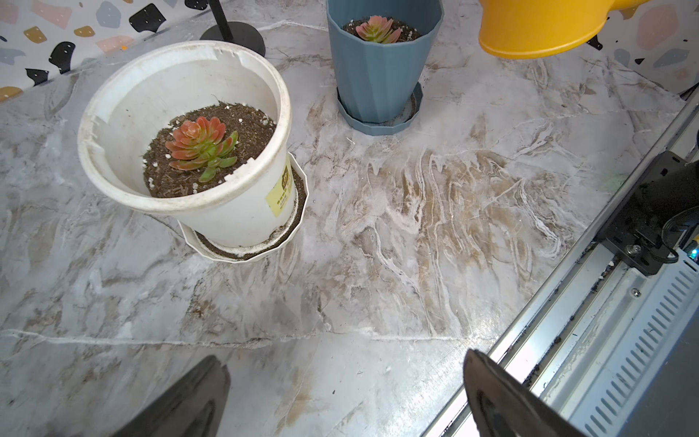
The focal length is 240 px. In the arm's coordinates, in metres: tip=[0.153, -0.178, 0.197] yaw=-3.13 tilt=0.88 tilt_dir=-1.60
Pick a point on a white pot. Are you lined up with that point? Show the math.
White pot: at (234, 215)
Spot straight below the gripper: (337, 350)
Gap right in the image ≈ -0.097 m
Gap up in the image ≈ 0.108 m
Image right, in the arm's axes = (cos(yaw), sin(yaw)) = (cos(-3.13), sin(-3.13)) = (-1.000, -0.012)
Image up, in the arm's axes = (-sin(yaw), cos(yaw)) = (0.012, -1.000)
Move = gap right · image right + gap up · image up = -0.097 · (-1.000, -0.012) + 0.108 · (0.012, -1.000) = (0.098, -0.107) m
Goal = tip + move = (0.153, -0.178) + (0.098, -0.107) = (0.251, -0.285) m
Length of the move = √(0.098² + (-0.107)²) = 0.145 m
Lined up (within 0.02 m)? 0.145 ≥ 0.02, so no
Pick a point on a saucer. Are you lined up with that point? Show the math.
Saucer: at (234, 256)
Spot straight below the gripper: (337, 350)
Gap right in the image ≈ -0.127 m
Gap up in the image ≈ 0.097 m
Image right, in the arm's axes = (cos(yaw), sin(yaw)) = (cos(-3.13), sin(-3.13)) = (-1.000, -0.012)
Image up, in the arm's axes = (-sin(yaw), cos(yaw)) = (0.012, -1.000)
Move = gap right · image right + gap up · image up = -0.127 · (-1.000, -0.012) + 0.097 · (0.012, -1.000) = (0.128, -0.095) m
Goal = tip + move = (0.153, -0.178) + (0.128, -0.095) = (0.281, -0.273) m
Length of the move = √(0.128² + (-0.095)²) = 0.159 m
Lined up (within 0.02 m)? 0.159 ≥ 0.02, so no
